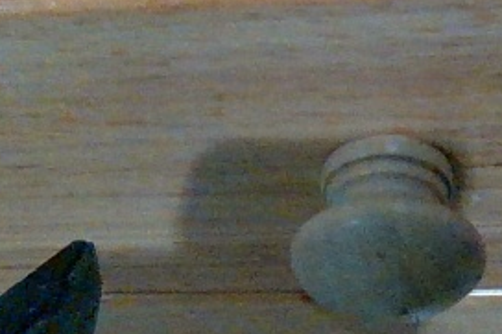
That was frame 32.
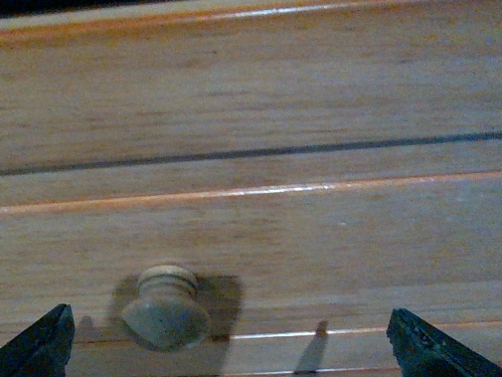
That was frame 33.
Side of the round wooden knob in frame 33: left.
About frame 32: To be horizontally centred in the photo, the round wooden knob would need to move left.
